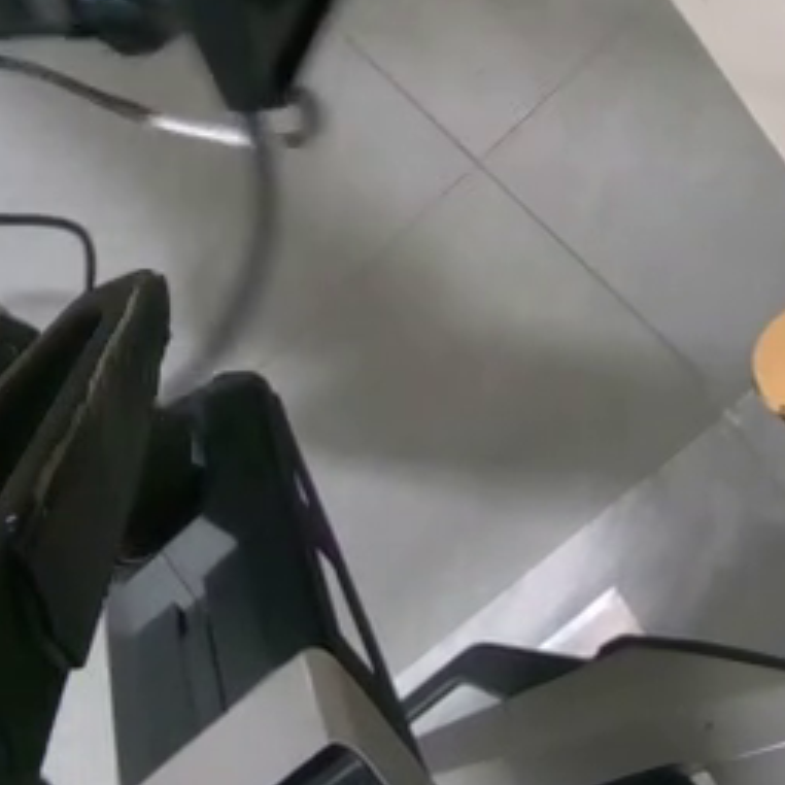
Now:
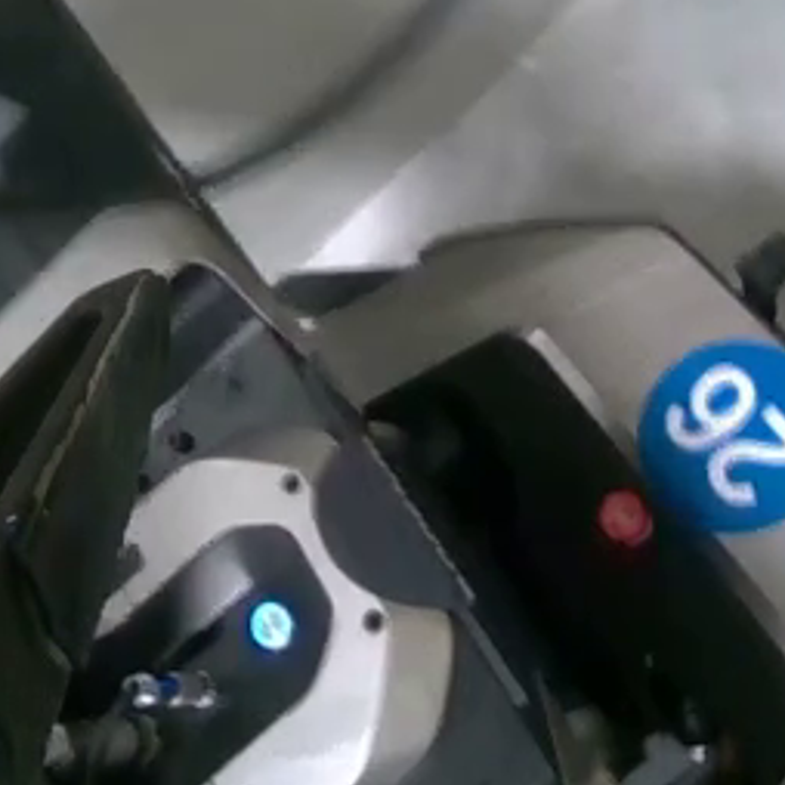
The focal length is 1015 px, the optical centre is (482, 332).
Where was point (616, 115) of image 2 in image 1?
out of view
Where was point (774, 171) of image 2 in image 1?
out of view
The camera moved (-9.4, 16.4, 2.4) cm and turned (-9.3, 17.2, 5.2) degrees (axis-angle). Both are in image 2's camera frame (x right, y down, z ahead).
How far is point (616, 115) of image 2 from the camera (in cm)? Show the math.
Match in image 1: out of view, so can't triangulate
Estimated depth ≈ 88.6 cm
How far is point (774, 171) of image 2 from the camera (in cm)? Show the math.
Match in image 1: out of view, so can't triangulate
Estimated depth ≈ 80.9 cm
